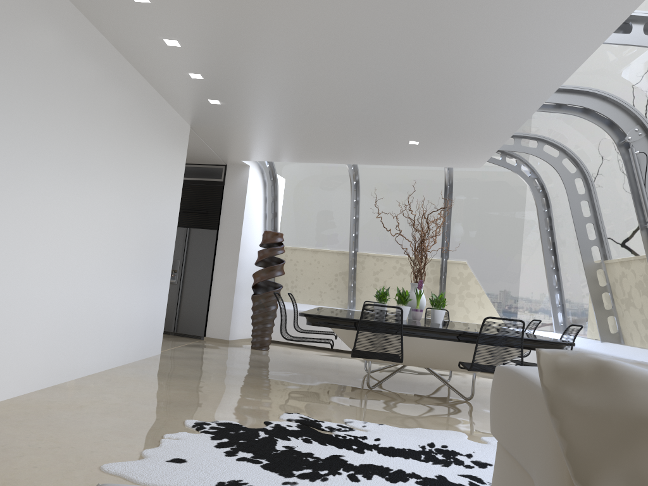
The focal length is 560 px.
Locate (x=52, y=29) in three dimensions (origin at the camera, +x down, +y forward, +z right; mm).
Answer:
(-1512, 3973, -1920)

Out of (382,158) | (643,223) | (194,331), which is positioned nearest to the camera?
(643,223)

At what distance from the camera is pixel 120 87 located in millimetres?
5121

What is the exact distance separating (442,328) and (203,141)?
15.0ft

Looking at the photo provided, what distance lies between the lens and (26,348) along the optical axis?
404 centimetres

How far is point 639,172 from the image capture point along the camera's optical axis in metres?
5.47

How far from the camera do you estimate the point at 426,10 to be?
3743 millimetres

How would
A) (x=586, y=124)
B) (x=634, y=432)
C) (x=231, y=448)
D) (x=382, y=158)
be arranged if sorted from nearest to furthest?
(x=634, y=432)
(x=231, y=448)
(x=586, y=124)
(x=382, y=158)

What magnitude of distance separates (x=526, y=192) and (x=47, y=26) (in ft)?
23.1

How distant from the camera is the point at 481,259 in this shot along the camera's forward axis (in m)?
9.14

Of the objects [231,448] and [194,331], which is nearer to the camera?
[231,448]

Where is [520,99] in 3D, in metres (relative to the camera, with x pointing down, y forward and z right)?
(-1.31, 5.11, 1.79)

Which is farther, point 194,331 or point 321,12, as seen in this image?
point 194,331

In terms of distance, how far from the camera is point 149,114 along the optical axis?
5.85 meters

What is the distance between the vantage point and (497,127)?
5.97 m

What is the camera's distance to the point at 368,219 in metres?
9.63

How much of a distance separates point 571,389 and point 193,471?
2.50 meters

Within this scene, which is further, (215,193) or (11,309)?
(215,193)

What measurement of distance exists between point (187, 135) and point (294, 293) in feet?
13.2

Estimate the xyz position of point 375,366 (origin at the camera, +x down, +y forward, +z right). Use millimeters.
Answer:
(1772, 8080, 743)

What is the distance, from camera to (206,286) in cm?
916

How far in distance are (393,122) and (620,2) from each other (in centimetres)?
296

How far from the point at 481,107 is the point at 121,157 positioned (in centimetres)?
347
